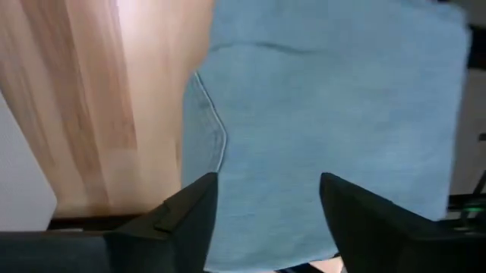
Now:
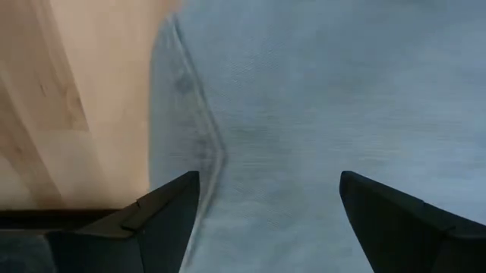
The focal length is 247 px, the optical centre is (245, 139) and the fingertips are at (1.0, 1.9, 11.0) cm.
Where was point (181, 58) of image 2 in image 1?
[202, 90]
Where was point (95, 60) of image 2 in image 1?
[147, 100]
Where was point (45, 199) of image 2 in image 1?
[101, 206]
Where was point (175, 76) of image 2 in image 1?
[198, 100]
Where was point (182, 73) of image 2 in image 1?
[202, 98]
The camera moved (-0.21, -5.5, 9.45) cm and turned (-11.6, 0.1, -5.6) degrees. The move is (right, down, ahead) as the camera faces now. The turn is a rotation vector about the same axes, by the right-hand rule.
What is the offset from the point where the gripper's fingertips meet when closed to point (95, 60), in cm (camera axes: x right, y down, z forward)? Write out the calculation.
In image 1: (147, 100)
Lens distortion: small
Without the rotation = (147, 100) rotated by (11.6, -0.1, 5.6) degrees = (148, 36)
Shift in x = 148 - 95 = 53 px
Pixels from centre = 148 - 245 = -97 px
Depth = (focal length · move right - pixels from centre · move ahead) / shift = (247 · (-0.21) - (-97) · 9.45) / 53 = (-51.87 - (-916.65)) / 53 = 864.78 / 53 = 16.3 cm
Right of the camera ≈ -10.1 cm
Down from the camera ≈ -5.3 cm
Offset = (right, down, depth) - fingertips = (-10.1, -5.3, 16.3) - (1.0, 1.9, 11.0) = (-11.1, -7.2, 5.3) cm
Between the fingers? no
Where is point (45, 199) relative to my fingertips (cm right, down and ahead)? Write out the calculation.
In image 1: (101, 206)
Lens distortion: small
Without the rotation = (101, 206) rotated by (11.6, -0.1, 5.6) degrees = (101, 141)
Shift in y = 141 - 199 = -58 px
Pixels from centre = 141 - 139 = 2 px
Depth = (focal length · move down - pixels from centre · move ahead) / shift = (247 · (-5.5) - 2 · 9.45) / (-58) = (-1358.5 - 18.9) / (-58) = -1377.4 / (-58) = 23.7 cm
Right of the camera ≈ -19.4 cm
Down from the camera ≈ 6.0 cm
Offset = (right, down, depth) - fingertips = (-19.4, 6.0, 23.7) - (1.0, 1.9, 11.0) = (-20.4, 4.1, 12.7) cm
Between the fingers? no
